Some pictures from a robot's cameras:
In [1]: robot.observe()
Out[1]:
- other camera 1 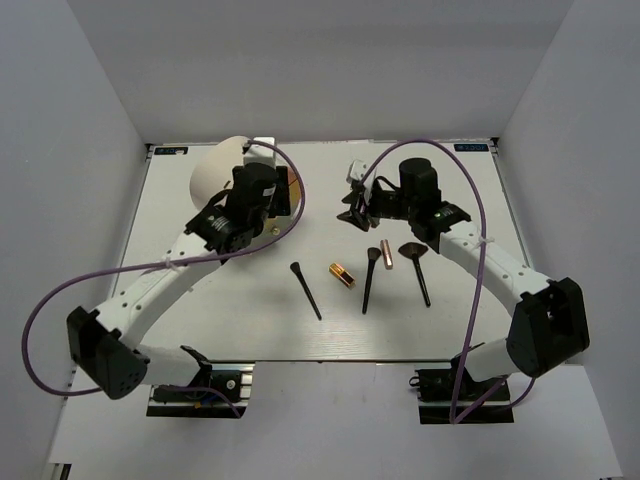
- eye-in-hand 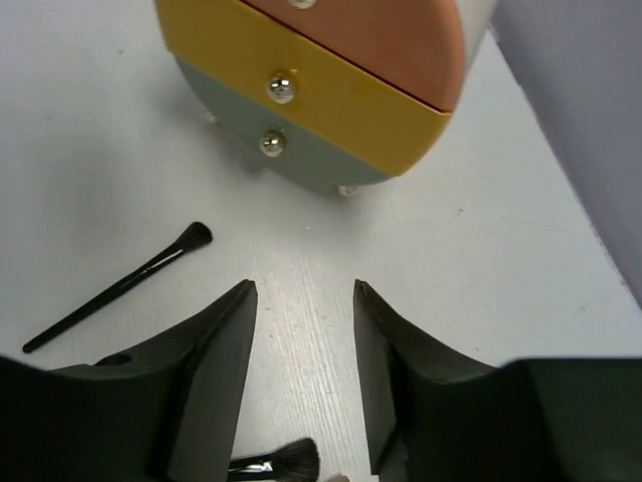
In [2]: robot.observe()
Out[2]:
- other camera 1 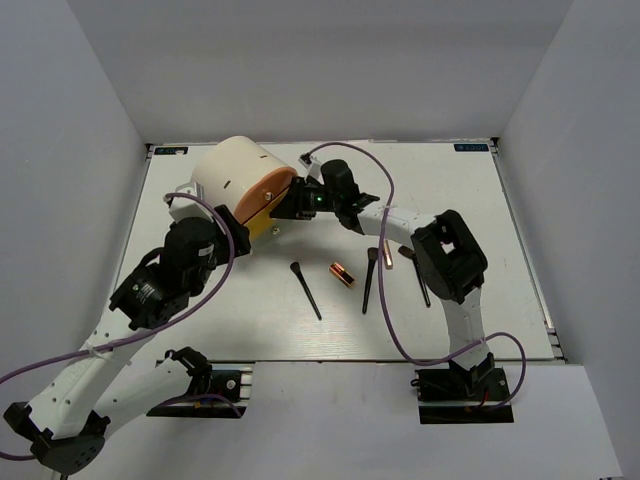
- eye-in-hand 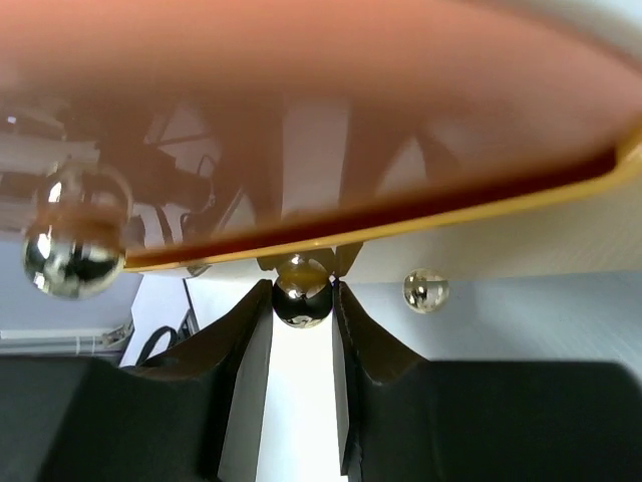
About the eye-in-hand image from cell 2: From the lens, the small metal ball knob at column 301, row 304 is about 0.14 metres away.
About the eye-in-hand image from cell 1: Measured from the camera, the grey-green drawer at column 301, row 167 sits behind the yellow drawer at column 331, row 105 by 0.09 metres.
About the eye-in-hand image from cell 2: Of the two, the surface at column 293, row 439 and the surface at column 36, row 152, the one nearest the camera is the surface at column 36, row 152.
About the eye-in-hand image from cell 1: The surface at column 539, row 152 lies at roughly 0.50 metres from the camera.
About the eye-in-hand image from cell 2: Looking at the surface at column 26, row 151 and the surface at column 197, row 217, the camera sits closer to the surface at column 26, row 151.
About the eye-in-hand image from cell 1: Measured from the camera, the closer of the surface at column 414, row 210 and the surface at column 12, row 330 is the surface at column 12, row 330.
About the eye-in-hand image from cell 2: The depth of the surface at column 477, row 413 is 0.03 metres.
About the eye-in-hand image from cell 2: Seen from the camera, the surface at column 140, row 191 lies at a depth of 0.08 metres.
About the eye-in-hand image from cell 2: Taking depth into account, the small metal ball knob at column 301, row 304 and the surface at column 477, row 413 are 0.11 metres apart.
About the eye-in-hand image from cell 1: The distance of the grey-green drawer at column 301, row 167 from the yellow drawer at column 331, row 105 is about 0.09 metres.
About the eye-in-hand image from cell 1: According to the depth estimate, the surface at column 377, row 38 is 0.23 metres from the camera.
